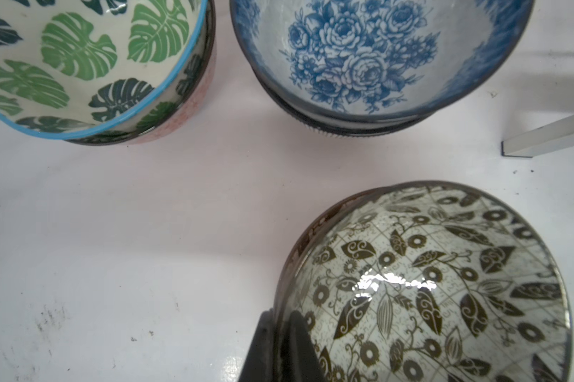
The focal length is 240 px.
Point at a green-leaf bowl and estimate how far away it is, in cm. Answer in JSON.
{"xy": [84, 55], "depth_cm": 14.7}
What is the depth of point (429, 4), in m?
0.124
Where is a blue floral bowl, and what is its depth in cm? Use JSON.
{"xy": [360, 48], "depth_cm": 14.0}
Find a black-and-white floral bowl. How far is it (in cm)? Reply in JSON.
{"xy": [422, 296], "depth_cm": 12.9}
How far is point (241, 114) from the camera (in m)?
0.168
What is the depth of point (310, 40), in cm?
13.9
